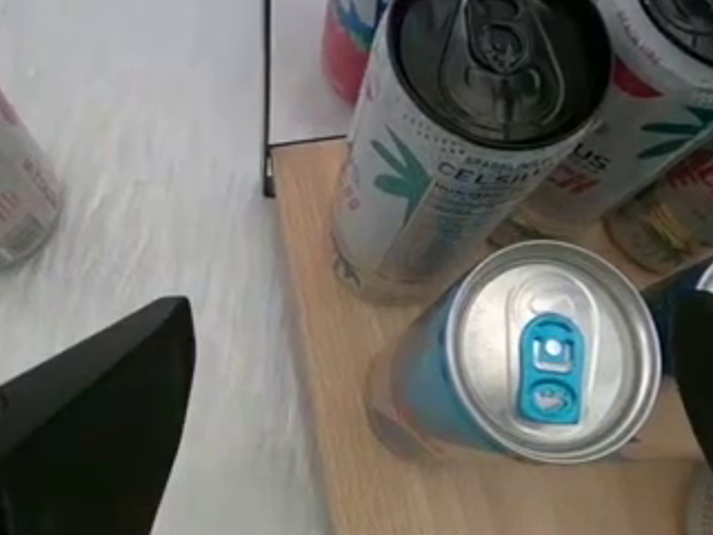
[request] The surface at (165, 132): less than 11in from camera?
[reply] nope
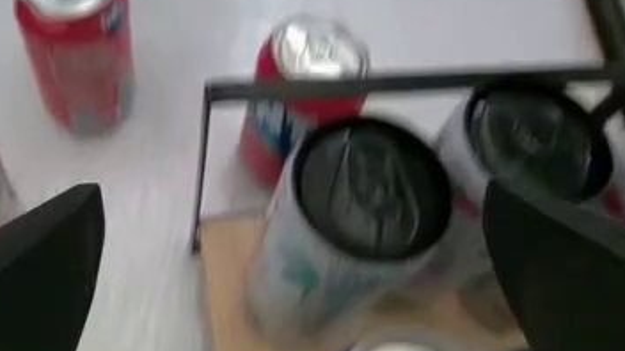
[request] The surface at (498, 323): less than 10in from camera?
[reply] nope
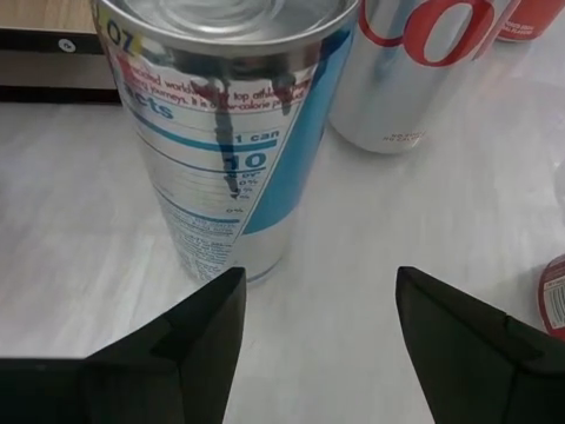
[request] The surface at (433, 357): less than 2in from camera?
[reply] nope
